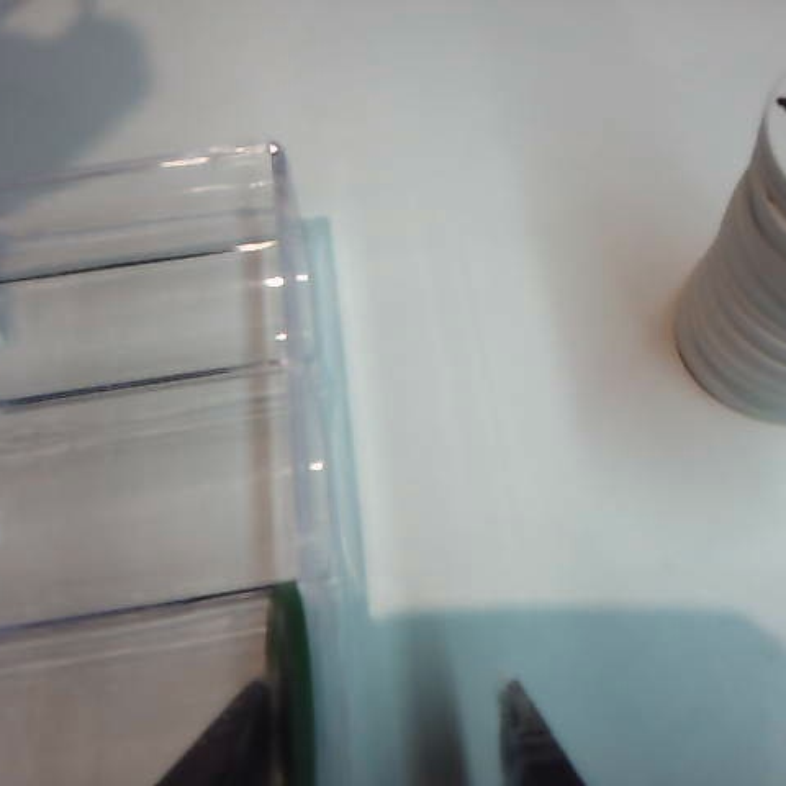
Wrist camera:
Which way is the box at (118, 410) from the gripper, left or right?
left

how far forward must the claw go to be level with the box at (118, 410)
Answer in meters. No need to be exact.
0.06

